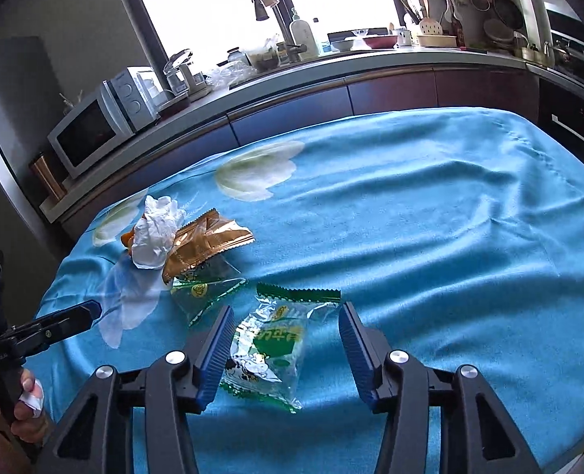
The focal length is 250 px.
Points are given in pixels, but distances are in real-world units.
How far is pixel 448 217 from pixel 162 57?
1262 millimetres

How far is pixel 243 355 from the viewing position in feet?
0.39

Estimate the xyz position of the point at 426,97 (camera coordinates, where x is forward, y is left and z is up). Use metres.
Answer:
(0.607, -0.420, 0.438)

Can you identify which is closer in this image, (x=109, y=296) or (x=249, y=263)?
(x=249, y=263)

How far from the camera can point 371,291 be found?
0.14m

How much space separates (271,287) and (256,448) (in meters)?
0.10

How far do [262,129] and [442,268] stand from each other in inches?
22.22

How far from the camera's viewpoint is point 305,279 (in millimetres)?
166

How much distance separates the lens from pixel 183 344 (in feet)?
0.51

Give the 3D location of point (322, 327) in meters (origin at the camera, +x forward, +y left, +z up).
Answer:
(0.135, -0.018, -0.051)

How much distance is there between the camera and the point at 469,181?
18.7 cm

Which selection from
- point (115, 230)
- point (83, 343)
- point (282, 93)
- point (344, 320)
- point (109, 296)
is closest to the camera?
point (344, 320)

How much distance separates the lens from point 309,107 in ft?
1.89

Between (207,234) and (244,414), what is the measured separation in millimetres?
140

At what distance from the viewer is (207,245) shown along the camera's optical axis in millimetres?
191

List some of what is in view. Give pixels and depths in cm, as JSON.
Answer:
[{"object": "microwave", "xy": [101, 125], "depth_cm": 58.0}]

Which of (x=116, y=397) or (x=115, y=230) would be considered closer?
(x=116, y=397)

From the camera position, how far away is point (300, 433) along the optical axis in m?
0.10
